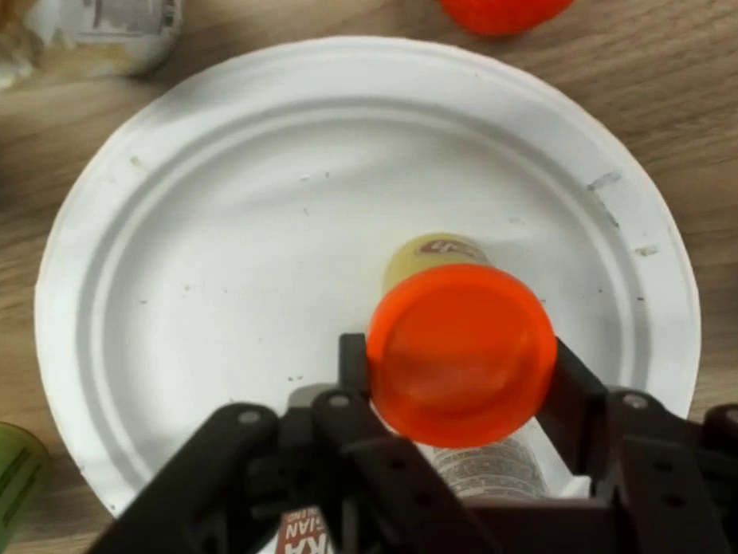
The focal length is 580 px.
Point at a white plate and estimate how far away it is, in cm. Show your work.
Location: (231, 224)
Edge pixels: (34, 308), (663, 199)
Span in the image = sqrt((663 - 34)**2 + (308 - 199)**2) = 638 px
Real span ~ 19.9 cm
Depth = focal length * real span / span in the image = 580 * 19.9 / 638 = 18.1 cm
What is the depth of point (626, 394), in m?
0.13
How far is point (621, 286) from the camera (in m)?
0.19
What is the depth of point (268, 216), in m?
0.19
